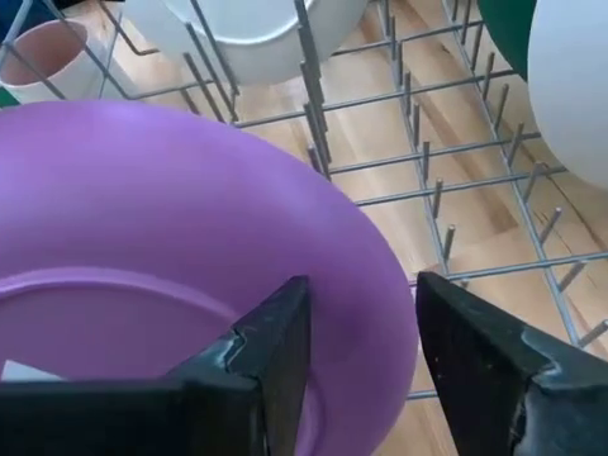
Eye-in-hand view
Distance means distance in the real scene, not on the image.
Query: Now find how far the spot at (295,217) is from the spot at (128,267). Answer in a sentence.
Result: The distance separating the spot at (128,267) and the spot at (295,217) is roughly 4.2 cm.
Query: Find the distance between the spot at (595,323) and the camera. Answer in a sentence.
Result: The image puts the spot at (595,323) at a depth of 25.5 cm.
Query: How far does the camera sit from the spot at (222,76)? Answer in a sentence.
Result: By my estimate, the spot at (222,76) is 37.5 cm from the camera.
